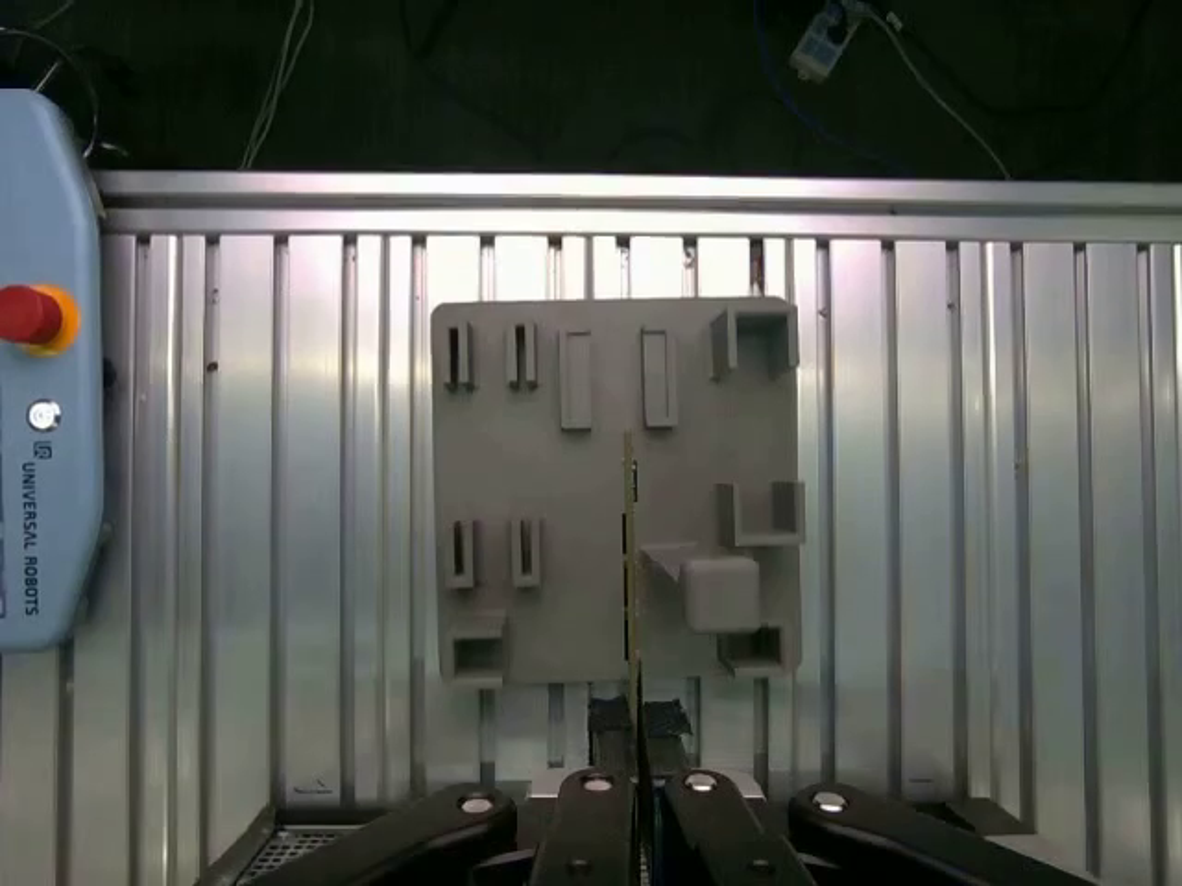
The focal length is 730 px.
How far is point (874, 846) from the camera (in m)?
0.100
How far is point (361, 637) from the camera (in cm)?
41.7
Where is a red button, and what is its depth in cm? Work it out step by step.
Pixel: (30, 314)
Edges: (31, 287), (31, 344)
Apparent span = 344 - 287 = 57 px
Physical span ≈ 2.8 cm
Distance = focal length · physical span / apparent span = 730 · 2.8 / 57 = 35.9 cm
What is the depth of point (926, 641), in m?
0.427
